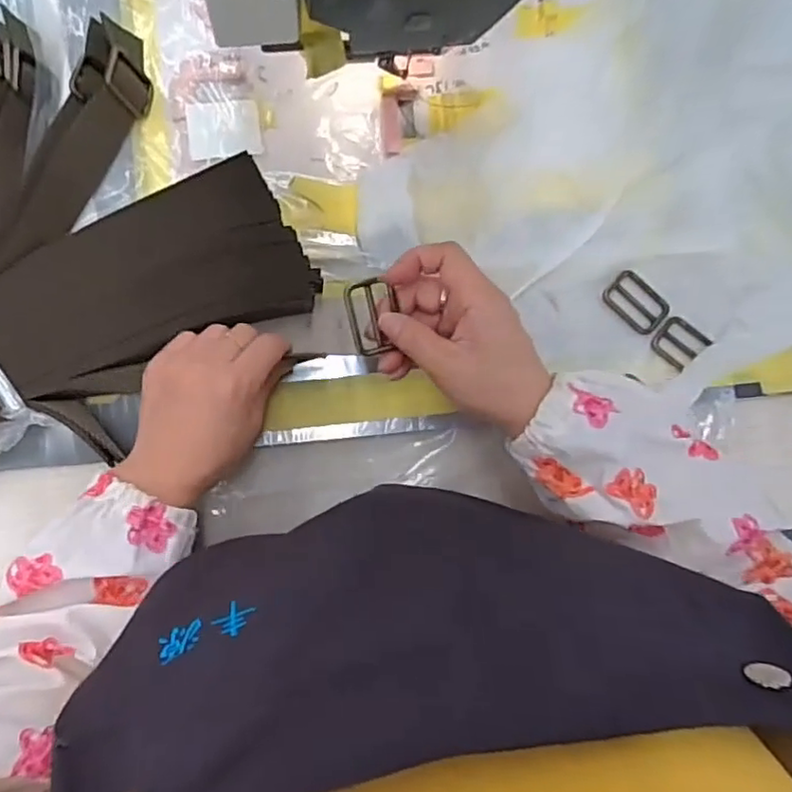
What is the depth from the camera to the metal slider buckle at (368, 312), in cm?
35.3
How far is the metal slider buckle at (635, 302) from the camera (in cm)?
43.0
